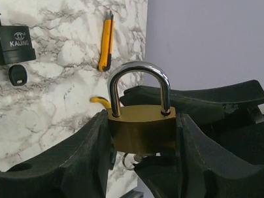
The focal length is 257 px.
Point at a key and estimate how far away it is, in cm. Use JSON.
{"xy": [17, 76], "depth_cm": 33.8}
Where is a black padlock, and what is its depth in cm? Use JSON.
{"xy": [10, 44], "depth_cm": 31.8}
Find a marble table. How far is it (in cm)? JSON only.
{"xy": [61, 4], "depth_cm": 44.9}
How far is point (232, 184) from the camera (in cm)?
4.4
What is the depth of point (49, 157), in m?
0.082
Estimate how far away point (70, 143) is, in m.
0.095
